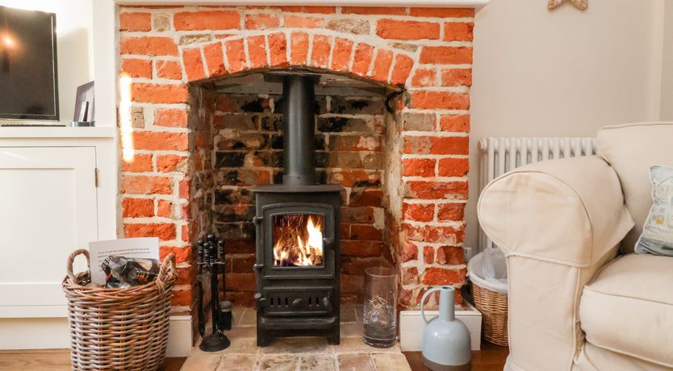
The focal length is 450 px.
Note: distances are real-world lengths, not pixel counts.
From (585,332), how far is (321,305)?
3.31ft

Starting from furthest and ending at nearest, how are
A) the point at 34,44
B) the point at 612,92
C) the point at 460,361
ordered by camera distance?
the point at 612,92, the point at 34,44, the point at 460,361

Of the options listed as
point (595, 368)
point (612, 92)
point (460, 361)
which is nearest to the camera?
point (595, 368)

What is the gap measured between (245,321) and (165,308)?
54 centimetres

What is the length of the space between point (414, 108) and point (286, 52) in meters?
0.57

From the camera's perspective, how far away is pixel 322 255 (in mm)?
1945

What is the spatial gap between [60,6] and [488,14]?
219cm

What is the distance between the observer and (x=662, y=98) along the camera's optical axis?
97.3 inches

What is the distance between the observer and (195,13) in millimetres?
1817

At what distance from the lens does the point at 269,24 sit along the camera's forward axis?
5.98 ft

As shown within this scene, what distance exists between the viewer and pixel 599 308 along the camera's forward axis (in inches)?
49.1

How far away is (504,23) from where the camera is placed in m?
2.43

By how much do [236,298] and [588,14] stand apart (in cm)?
246

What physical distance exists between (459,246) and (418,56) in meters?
0.82

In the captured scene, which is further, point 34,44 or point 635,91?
point 635,91

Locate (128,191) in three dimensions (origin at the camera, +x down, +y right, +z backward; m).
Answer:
(0.02, -0.86, -1.85)

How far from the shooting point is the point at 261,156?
2.40m

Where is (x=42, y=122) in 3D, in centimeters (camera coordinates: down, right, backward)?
(-30, -140, -214)

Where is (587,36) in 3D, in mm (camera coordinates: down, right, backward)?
(-813, 1368, -2451)

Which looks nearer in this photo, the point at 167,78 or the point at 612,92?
the point at 167,78

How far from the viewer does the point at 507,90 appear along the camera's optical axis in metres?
2.46

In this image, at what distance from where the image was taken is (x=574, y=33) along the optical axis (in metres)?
2.45
